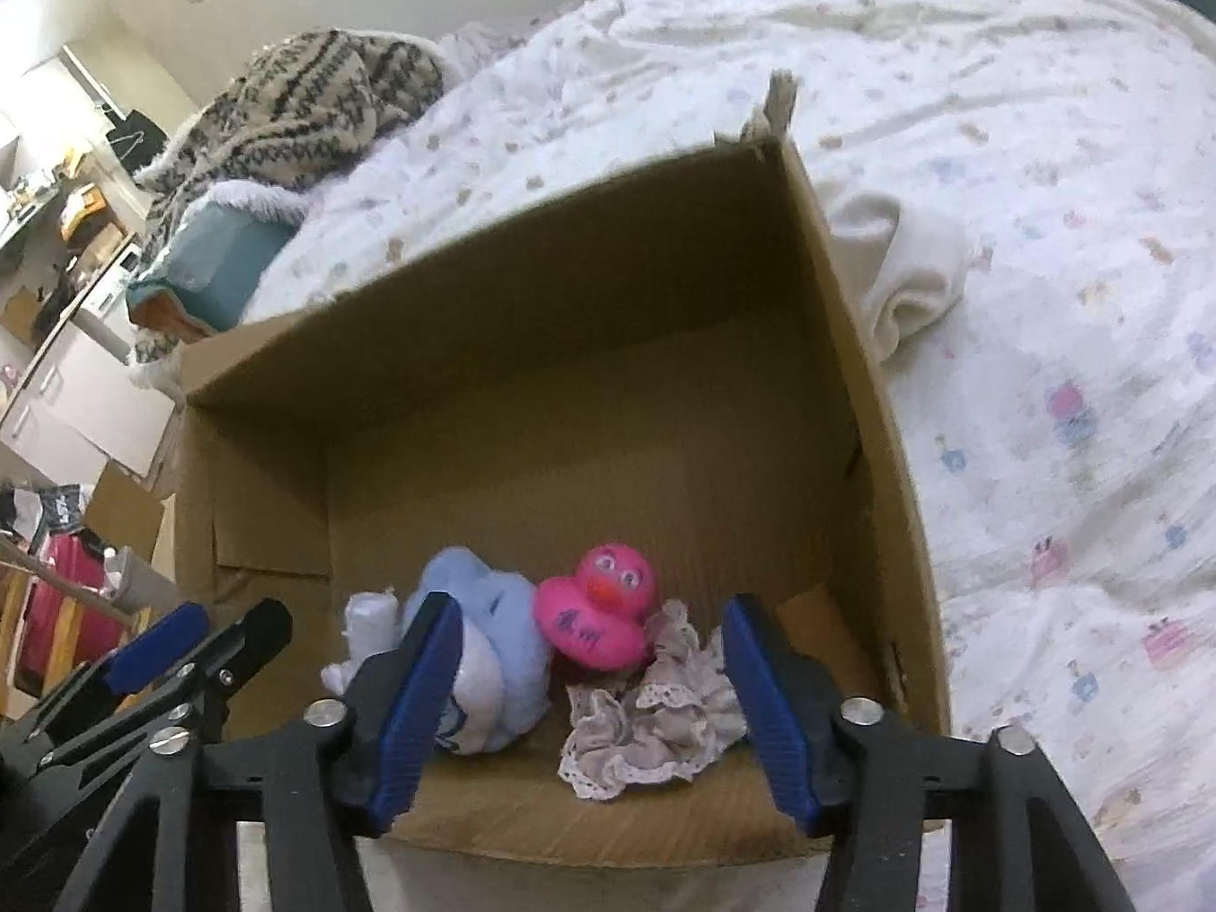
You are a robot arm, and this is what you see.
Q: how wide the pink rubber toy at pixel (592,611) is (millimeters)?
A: 41
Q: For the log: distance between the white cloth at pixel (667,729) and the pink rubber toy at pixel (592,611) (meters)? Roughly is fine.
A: 0.05
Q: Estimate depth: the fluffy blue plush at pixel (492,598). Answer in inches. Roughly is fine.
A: 8
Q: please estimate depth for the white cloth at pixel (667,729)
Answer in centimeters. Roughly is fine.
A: 17
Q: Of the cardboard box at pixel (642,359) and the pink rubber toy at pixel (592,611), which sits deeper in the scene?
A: cardboard box
